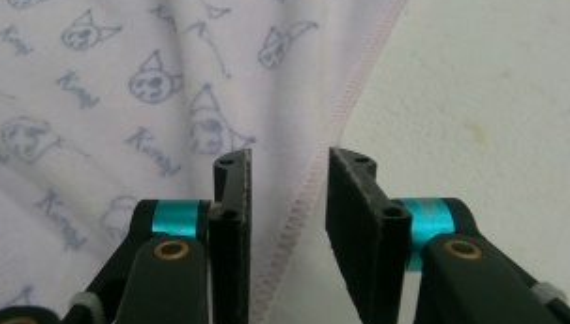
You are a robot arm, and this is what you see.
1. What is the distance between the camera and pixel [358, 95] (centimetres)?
about 17.0 centimetres
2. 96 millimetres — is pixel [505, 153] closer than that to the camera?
no
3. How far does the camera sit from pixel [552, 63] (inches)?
about 7.0 inches
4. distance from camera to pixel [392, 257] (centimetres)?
about 7.5 centimetres
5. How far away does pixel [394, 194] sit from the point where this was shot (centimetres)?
about 14.4 centimetres
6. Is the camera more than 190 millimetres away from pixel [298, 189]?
no
